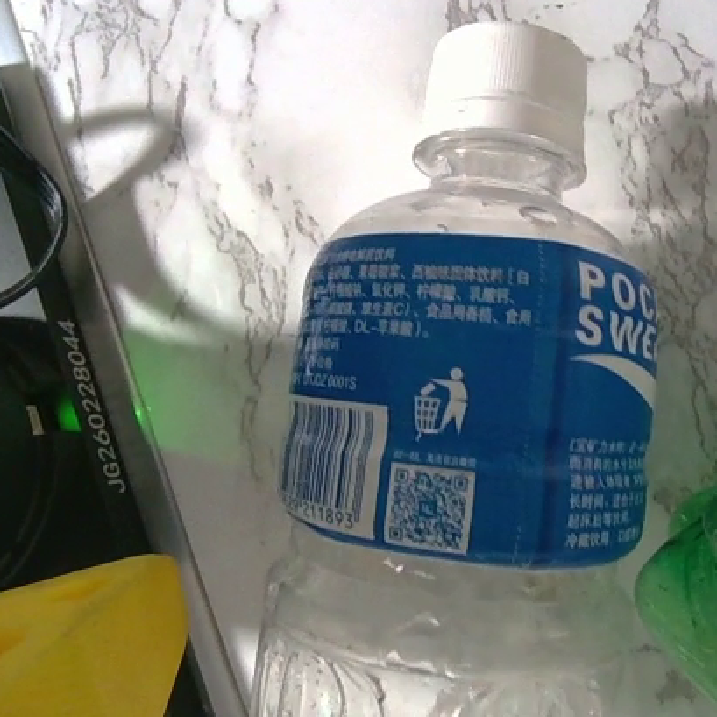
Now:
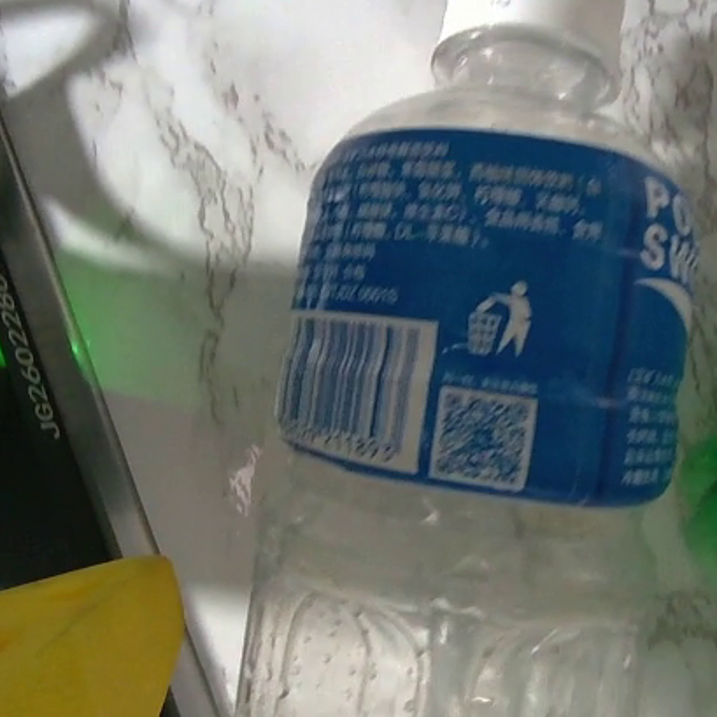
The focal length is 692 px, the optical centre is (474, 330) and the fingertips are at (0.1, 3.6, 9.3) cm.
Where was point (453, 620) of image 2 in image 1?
[407, 672]
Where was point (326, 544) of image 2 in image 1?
[306, 600]
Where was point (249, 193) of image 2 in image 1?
[283, 272]
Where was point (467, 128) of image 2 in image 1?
[414, 233]
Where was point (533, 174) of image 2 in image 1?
[467, 270]
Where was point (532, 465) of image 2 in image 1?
[472, 532]
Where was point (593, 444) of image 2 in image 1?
[532, 511]
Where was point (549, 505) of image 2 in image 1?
[493, 568]
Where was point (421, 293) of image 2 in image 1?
[375, 380]
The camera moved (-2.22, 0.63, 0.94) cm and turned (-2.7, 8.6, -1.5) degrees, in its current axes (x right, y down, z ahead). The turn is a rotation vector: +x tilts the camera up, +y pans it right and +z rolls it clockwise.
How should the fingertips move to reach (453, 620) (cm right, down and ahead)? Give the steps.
Match in image 1: (407, 672)
Lens distortion: small
Without the rotation = (407, 672) rotated by (2.7, -8.6, 1.5) degrees = (294, 638)
Parallax in x = 294 - 453 = -159 px
Pixels from centre = 294 - 474 = -180 px
Depth = (focal length · move right - pixels from centre · move ahead) / parallax = (692 · (-2.22) - (-180) · 0.94) / (-159) = (-1536.24 - (-169.2)) / (-159) = -1367.04 / (-159) = 8.6 cm
Right of the camera = (x - centre x) · depth / focal length = (453 - 474) · 8.6 / 692 = -0.3 cm
Down from the camera = (y - centre y) · depth / focal length = (620 - 330) · 8.6 / 692 = 3.6 cm
From the fingertips = (right, down, depth) - fingertips = (-0.3, 3.6, 8.6) - (0.1, 3.6, 9.3) = (-0.4, 0.0, -0.7) cm
Between the fingers? yes
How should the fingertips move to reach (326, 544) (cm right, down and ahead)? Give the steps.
Match in image 1: (306, 600)
Lens distortion: small
Without the rotation = (306, 600) rotated by (2.7, -8.6, 1.5) degrees = (188, 569)
Parallax in x = 188 - 326 = -138 px
Pixels from centre = 188 - 474 = -286 px
Depth = (focal length · move right - pixels from centre · move ahead) / parallax = (692 · (-2.22) - (-286) · 0.94) / (-138) = (-1536.24 - (-268.84)) / (-138) = -1267.4 / (-138) = 9.2 cm
Right of the camera = (x - centre x) · depth / focal length = (326 - 474) · 9.2 / 692 = -2.0 cm
Down from the camera = (y - centre y) · depth / focal length = (544 - 330) · 9.2 / 692 = 2.8 cm
From the fingertips = (right, down, depth) - fingertips = (-2.0, 2.8, 9.2) - (0.1, 3.6, 9.3) = (-2.1, -0.8, -0.1) cm
Between the fingers? maybe
